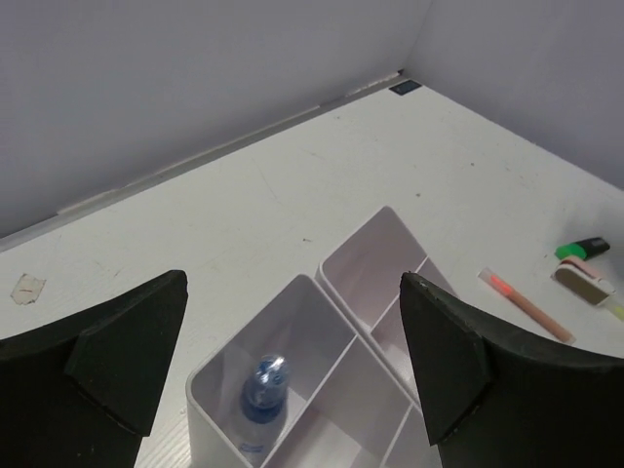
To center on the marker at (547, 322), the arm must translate right.
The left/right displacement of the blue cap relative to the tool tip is 0.5 inches to the left.
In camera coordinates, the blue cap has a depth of 7.1 inches.
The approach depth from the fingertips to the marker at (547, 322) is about 4.5 inches.
